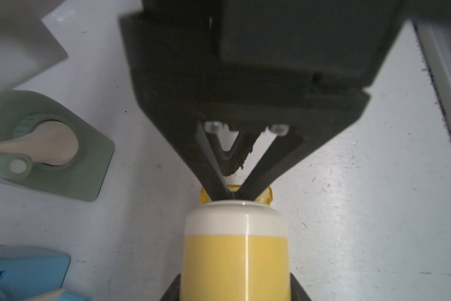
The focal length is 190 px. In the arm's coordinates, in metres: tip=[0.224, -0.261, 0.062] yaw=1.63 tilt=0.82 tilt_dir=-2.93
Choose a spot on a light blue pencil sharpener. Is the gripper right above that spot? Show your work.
Light blue pencil sharpener: at (2, 298)
Going straight down, the gripper lands at: (225, 277)
Gap right in the image ≈ -0.133 m
Gap up in the image ≈ -0.013 m
Image right, in the arm's axes = (cos(yaw), sin(yaw)) = (cos(1.63), sin(1.63)) = (-0.059, 0.998)
Image up, in the arm's axes = (-sin(yaw), cos(yaw)) = (-0.998, -0.059)
Move = gap right × image right + gap up × image up = -0.133 × (-0.059, 0.998) + (-0.013) × (-0.998, -0.059) = (0.021, -0.132) m
Target = tip + move = (0.224, -0.261) + (0.021, -0.132) = (0.245, -0.393) m
Length of the move = √(0.021² + (-0.132)²) = 0.134 m
Lined up (within 0.02 m)? 0.134 ≥ 0.02, so no
